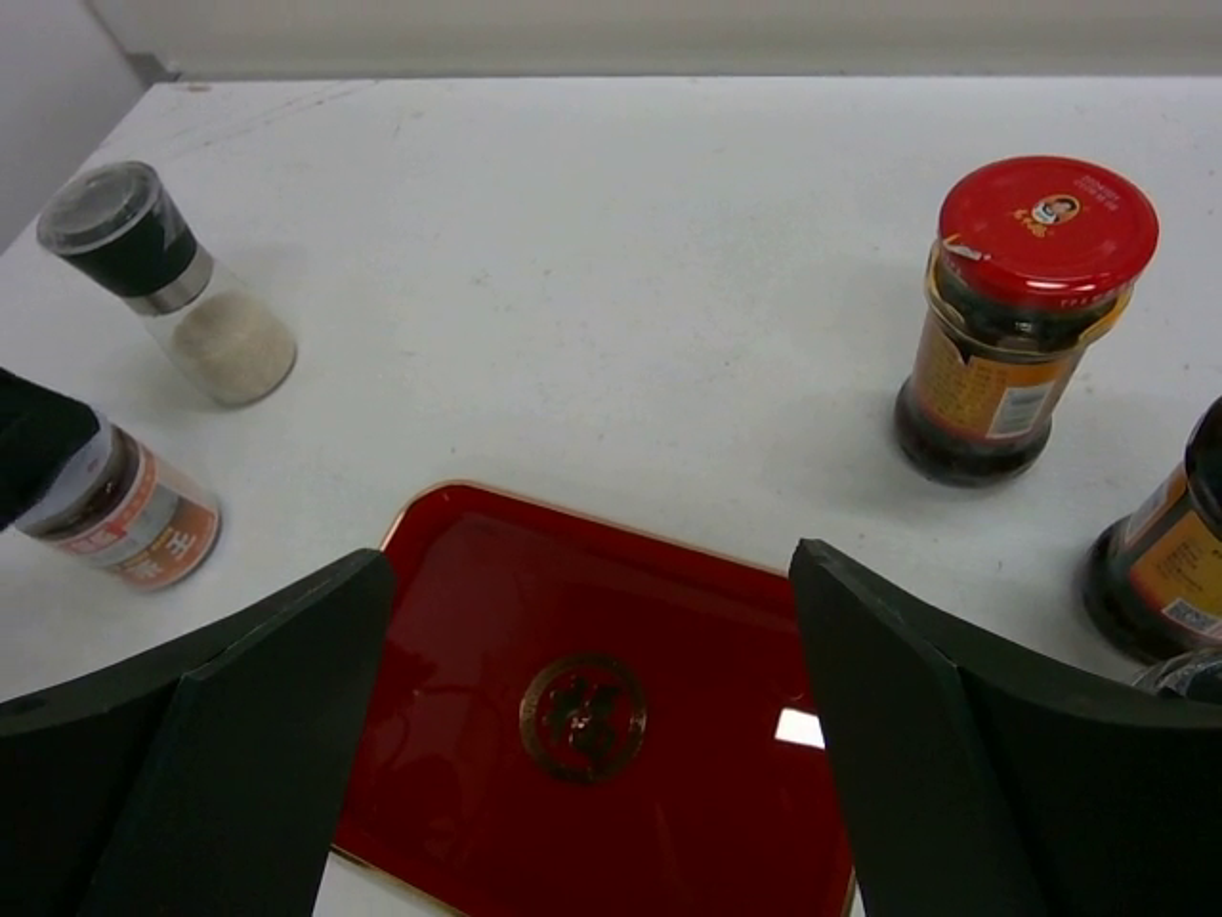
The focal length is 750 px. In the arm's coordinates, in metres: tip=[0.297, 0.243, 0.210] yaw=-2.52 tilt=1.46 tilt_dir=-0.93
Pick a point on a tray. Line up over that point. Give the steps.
Tray: at (569, 755)
Spot straight below the gripper: (694, 765)
Offset right in the image ≈ -0.052 m
Offset up in the image ≈ 0.006 m
Image right, in the arm's axes = (cos(yaw), sin(yaw)) = (cos(-2.52), sin(-2.52)) = (-0.813, -0.582)
Image up, in the arm's axes = (-sin(yaw), cos(yaw)) = (0.582, -0.813)
Move = offset right * image right + offset up * image up = -0.052 * (-0.813, -0.582) + 0.006 * (0.582, -0.813) = (0.046, 0.025) m
New position = tip + move = (0.297, 0.243) + (0.046, 0.025) = (0.343, 0.268) m
Length of the move = sqrt(0.046^2 + 0.025^2) = 0.052 m
Lined up to begin with (within 0.02 m)? 0.052 >= 0.02, so no
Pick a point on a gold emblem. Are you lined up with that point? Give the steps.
Gold emblem: at (583, 705)
Spot straight below the gripper: (694, 765)
Offset right in the image ≈ -0.046 m
Offset up in the image ≈ 0.027 m
Image right, in the arm's axes = (cos(yaw), sin(yaw)) = (cos(-2.52), sin(-2.52)) = (-0.813, -0.582)
Image up, in the arm's axes = (-sin(yaw), cos(yaw)) = (0.582, -0.813)
Move = offset right * image right + offset up * image up = -0.046 * (-0.813, -0.582) + 0.027 * (0.582, -0.813) = (0.053, 0.005) m
New position = tip + move = (0.297, 0.243) + (0.053, 0.005) = (0.350, 0.248) m
Length of the move = sqrt(0.053^2 + 0.005^2) = 0.053 m
Lined up (within 0.02 m)? 0.053 >= 0.02, so no
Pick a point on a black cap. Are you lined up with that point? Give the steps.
Black cap: at (111, 220)
Spot straight below the gripper: (694, 765)
Offset right in the image ≈ -0.243 m
Offset up in the image ≈ 0.224 m
Image right, in the arm's axes = (cos(yaw), sin(yaw)) = (cos(-2.52), sin(-2.52)) = (-0.813, -0.582)
Image up, in the arm's axes = (-sin(yaw), cos(yaw)) = (0.582, -0.813)
Move = offset right * image right + offset up * image up = -0.243 * (-0.813, -0.582) + 0.224 * (0.582, -0.813) = (0.328, -0.041) m
New position = tip + move = (0.297, 0.243) + (0.328, -0.041) = (0.625, 0.202) m
Length of the move = sqrt(0.328^2 + (-0.041)^2) = 0.331 m
Lined up (within 0.02 m)? 0.331 >= 0.02, so no
